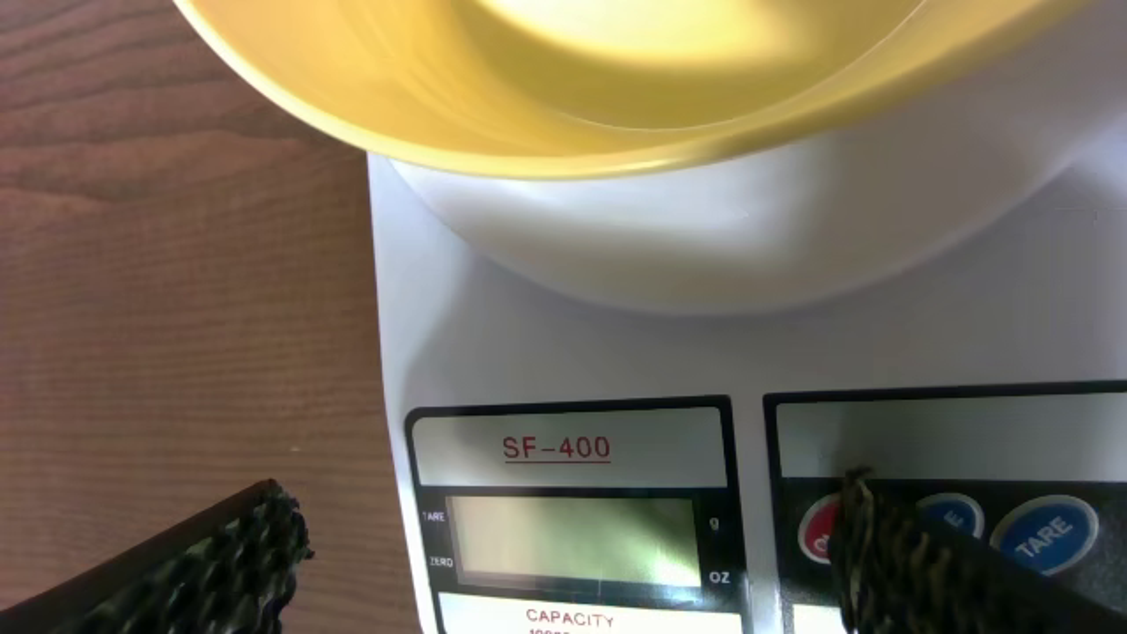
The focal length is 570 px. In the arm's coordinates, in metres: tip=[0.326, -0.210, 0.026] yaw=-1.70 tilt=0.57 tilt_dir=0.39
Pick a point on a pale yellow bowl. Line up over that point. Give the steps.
Pale yellow bowl: pixel (522, 88)
Where the gripper would land: (589, 494)
Gap right in the picture ≈ -0.006 m
Gap up in the picture ≈ 0.072 m
Picture right, in the arm's axes = (cos(yaw), sin(yaw)) = (cos(-1.70), sin(-1.70)) = (-0.129, -0.992)
Picture up, in the arm's axes = (-sin(yaw), cos(yaw)) = (0.992, -0.129)
Move = gap right * picture right + gap up * picture up = -0.006 * (-0.129, -0.992) + 0.072 * (0.992, -0.129) = (0.072, -0.003) m
Target = tip + move = (0.326, -0.210) + (0.072, -0.003) = (0.398, -0.213) m
Distance to move = sqrt(0.072^2 + (-0.003)^2) = 0.072 m
Lined up before the move (within 0.02 m)? 0.072 >= 0.02, so no
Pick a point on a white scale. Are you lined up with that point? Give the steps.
White scale: pixel (624, 442)
Where the gripper would land: (589, 494)
Gap right in the picture ≈ 0.008 m
Gap up in the picture ≈ 0.010 m
Picture right, in the arm's axes = (cos(yaw), sin(yaw)) = (cos(-1.70), sin(-1.70)) = (-0.129, -0.992)
Picture up, in the arm's axes = (-sin(yaw), cos(yaw)) = (0.992, -0.129)
Move = gap right * picture right + gap up * picture up = 0.008 * (-0.129, -0.992) + 0.010 * (0.992, -0.129) = (0.009, -0.009) m
Target = tip + move = (0.326, -0.210) + (0.009, -0.009) = (0.335, -0.219) m
Distance to move = sqrt(0.009^2 + (-0.009)^2) = 0.013 m
Lined up (within 0.02 m)? 0.013 < 0.02, so yes
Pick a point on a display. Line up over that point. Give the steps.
Display: pixel (525, 538)
Where the gripper would land: (589, 494)
Gap right in the picture ≈ -0.014 m
Gap up in the picture ≈ -0.011 m
Picture right, in the arm's axes = (cos(yaw), sin(yaw)) = (cos(-1.70), sin(-1.70)) = (-0.129, -0.992)
Picture up, in the arm's axes = (-sin(yaw), cos(yaw)) = (0.992, -0.129)
Move = gap right * picture right + gap up * picture up = -0.014 * (-0.129, -0.992) + (-0.011) * (0.992, -0.129) = (-0.009, 0.015) m
Target = tip + move = (0.326, -0.210) + (-0.009, 0.015) = (0.317, -0.195) m
Distance to move = sqrt((-0.009)^2 + 0.015^2) = 0.017 m
Lined up before the move (within 0.02 m)? 0.017 < 0.02, so yes
